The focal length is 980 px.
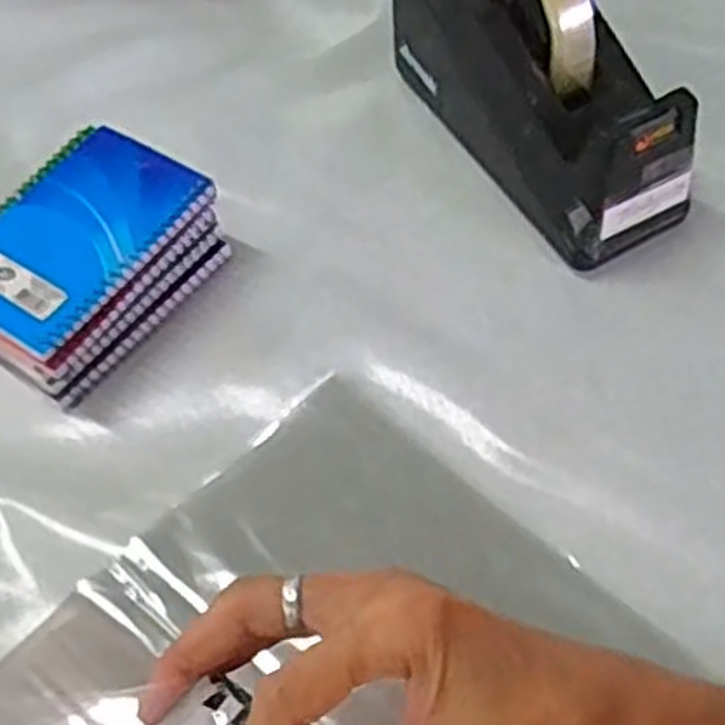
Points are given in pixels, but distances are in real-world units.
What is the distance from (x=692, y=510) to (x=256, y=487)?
21.2 centimetres

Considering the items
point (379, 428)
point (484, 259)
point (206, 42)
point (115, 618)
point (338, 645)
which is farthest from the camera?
point (206, 42)

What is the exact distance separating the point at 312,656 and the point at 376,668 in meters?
0.019

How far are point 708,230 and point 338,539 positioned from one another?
11.05 inches

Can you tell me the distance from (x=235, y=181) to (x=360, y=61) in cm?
12.6

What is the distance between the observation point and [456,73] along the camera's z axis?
1.852 ft

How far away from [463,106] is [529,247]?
0.304 ft

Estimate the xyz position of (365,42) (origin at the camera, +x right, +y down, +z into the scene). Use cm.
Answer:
(0.3, -20.8, 65.2)

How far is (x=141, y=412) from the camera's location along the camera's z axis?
20.28 inches

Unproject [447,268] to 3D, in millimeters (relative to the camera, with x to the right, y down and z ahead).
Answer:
(48, -52, 554)

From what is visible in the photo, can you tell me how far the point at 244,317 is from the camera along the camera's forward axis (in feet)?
1.774

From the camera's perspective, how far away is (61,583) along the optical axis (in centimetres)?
46.0

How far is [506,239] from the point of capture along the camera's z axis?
56.5 cm

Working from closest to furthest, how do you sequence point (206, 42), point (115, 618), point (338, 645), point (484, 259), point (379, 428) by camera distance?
point (338, 645) → point (115, 618) → point (379, 428) → point (484, 259) → point (206, 42)

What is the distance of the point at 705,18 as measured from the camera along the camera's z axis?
63.1cm

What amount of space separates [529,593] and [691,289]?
202 mm

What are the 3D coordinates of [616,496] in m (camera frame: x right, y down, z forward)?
(0.123, 0.065, 0.470)

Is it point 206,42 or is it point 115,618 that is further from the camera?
point 206,42

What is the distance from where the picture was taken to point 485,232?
1.865ft

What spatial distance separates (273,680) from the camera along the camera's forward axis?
0.890 feet

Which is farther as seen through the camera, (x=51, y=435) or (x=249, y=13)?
(x=249, y=13)

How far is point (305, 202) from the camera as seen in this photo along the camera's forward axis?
23.01 inches

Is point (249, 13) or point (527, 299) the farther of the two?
point (249, 13)
